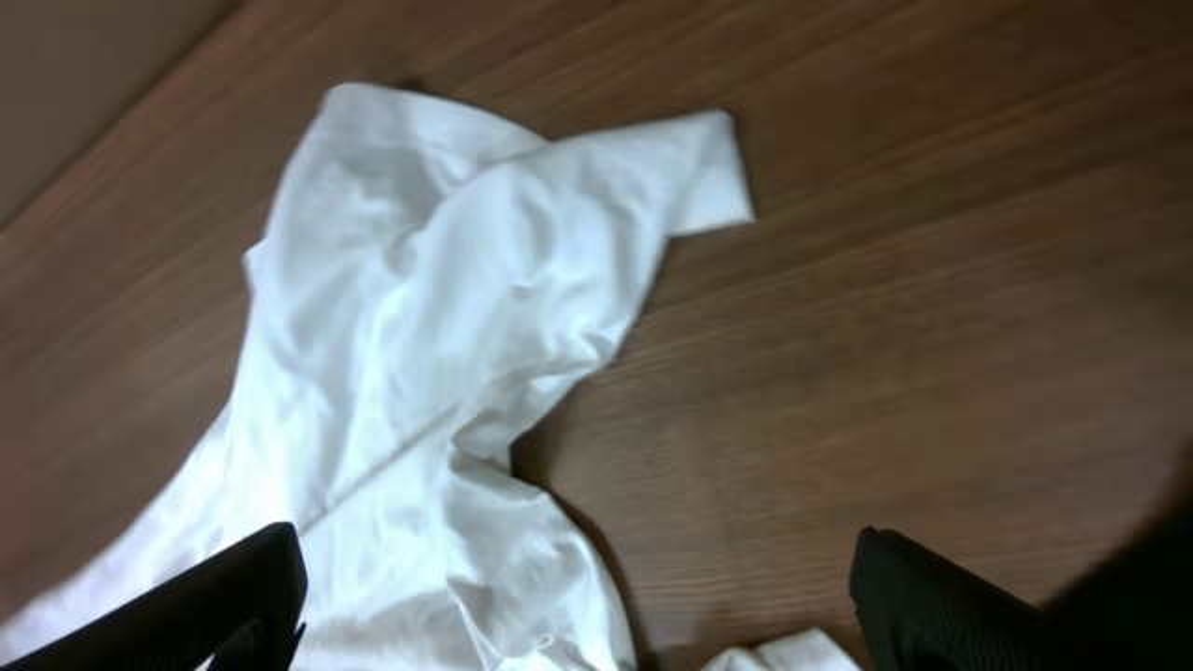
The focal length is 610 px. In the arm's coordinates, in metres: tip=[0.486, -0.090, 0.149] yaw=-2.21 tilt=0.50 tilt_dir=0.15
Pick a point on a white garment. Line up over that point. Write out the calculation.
White garment: at (453, 261)
Spot straight below the gripper: (737, 388)
Gap right in the image ≈ -0.135 m
Gap up in the image ≈ 0.051 m
Image right, in the arm's axes = (cos(yaw), sin(yaw)) = (cos(-2.21), sin(-2.21)) = (-0.597, -0.803)
Image up, in the arm's axes = (-sin(yaw), cos(yaw)) = (0.803, -0.597)
Move = gap right × image right + gap up × image up = -0.135 × (-0.597, -0.803) + 0.051 × (0.803, -0.597) = (0.122, 0.078) m
Target = tip + move = (0.486, -0.090) + (0.122, 0.078) = (0.608, -0.012) m
Length of the move = √(0.122² + 0.078²) = 0.145 m
Lined up before moving (within 0.02 m)? 0.145 ≥ 0.02, so no
